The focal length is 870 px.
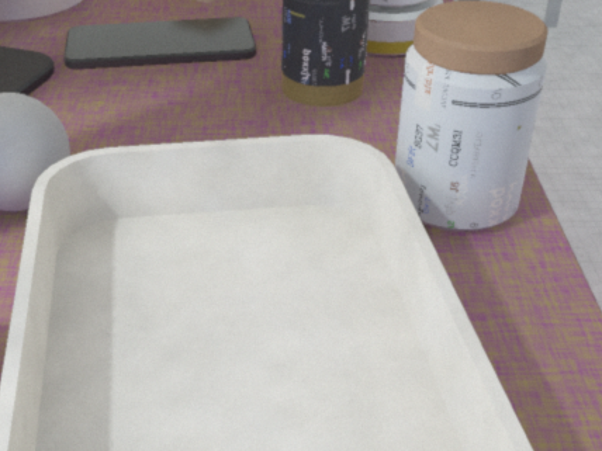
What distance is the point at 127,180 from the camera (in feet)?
1.553

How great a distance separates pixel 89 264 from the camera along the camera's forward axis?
44.9 centimetres

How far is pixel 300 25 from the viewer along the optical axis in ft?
1.917

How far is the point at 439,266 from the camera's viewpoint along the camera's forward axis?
15.21 inches

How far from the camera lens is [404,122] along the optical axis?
474 millimetres

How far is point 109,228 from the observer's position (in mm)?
478

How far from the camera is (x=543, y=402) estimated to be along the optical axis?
383mm

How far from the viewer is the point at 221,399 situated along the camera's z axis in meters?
0.373
